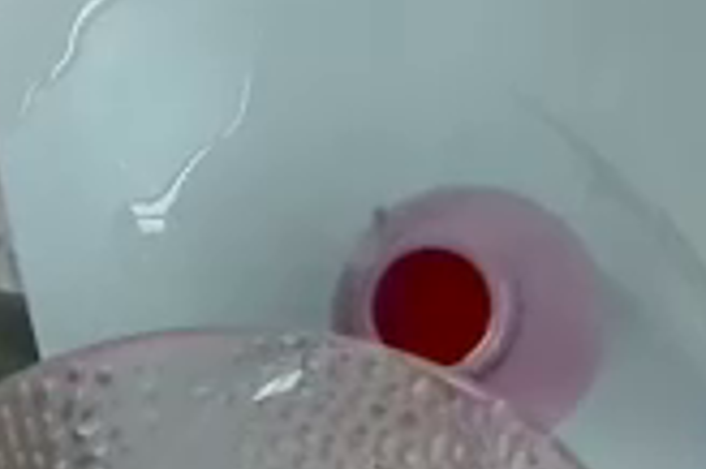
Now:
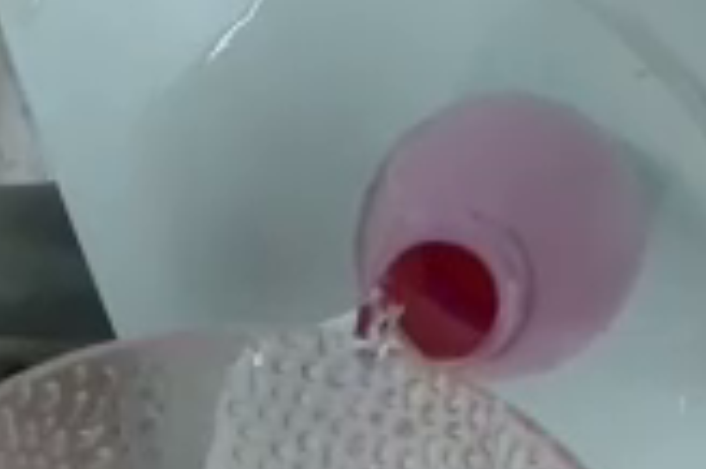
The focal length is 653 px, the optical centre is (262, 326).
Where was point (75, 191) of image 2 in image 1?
[39, 296]
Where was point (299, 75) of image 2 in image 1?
[273, 188]
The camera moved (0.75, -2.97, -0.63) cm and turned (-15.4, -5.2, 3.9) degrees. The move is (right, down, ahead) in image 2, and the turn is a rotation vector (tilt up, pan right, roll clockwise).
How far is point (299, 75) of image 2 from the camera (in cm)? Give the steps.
Same point in image 1: (273, 188)
Lens distortion: too large to triangulate
Depth by eye ≈ 25.7 cm
